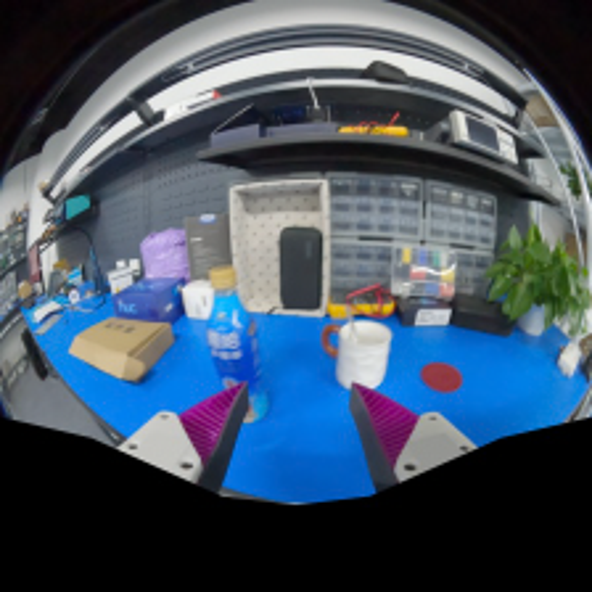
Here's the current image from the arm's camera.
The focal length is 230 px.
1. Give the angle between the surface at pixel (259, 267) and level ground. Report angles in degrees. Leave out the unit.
90
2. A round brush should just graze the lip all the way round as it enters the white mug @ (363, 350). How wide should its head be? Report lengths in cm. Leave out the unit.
7
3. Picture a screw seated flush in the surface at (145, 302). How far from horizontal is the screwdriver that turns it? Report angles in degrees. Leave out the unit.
5
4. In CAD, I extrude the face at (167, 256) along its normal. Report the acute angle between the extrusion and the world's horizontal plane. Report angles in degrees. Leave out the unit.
7
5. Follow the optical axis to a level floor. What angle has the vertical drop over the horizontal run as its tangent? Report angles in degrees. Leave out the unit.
21
